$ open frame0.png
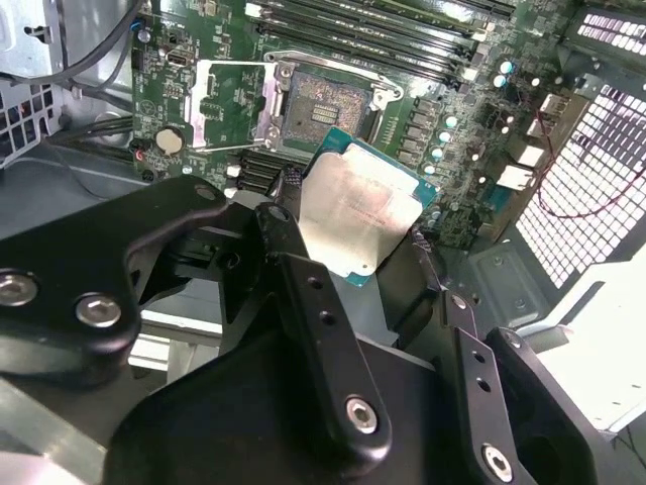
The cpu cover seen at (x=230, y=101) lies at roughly 12 inches from the camera.
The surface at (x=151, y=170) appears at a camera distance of 13 inches.
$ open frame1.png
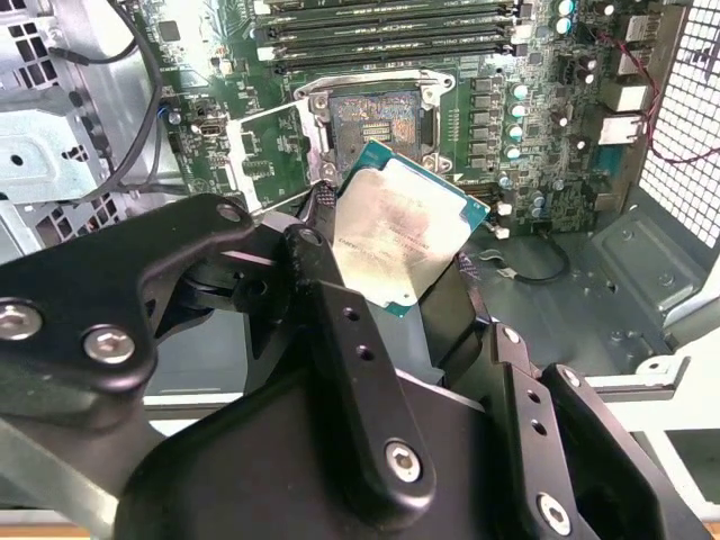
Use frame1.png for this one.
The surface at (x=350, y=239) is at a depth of 6 inches.
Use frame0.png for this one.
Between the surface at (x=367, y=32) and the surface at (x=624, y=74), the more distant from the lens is the surface at (x=367, y=32).
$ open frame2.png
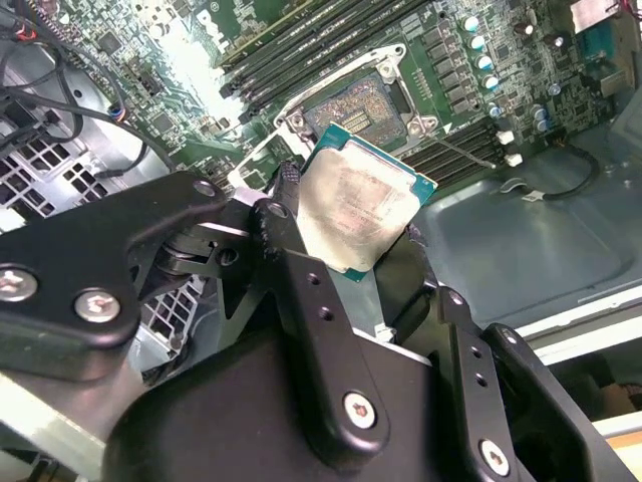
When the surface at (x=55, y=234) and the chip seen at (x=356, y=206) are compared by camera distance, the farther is the chip seen at (x=356, y=206).
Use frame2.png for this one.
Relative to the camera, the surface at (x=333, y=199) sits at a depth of 5 inches.
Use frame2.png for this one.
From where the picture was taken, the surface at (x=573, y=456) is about 3 inches away.
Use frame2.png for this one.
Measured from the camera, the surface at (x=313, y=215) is 6 inches away.
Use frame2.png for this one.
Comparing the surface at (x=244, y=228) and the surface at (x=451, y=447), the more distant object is the surface at (x=244, y=228).
